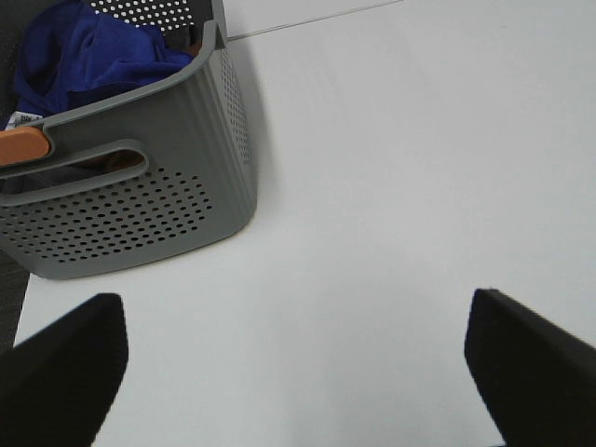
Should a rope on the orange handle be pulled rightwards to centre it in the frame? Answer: Yes.
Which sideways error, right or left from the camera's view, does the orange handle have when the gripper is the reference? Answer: Left.
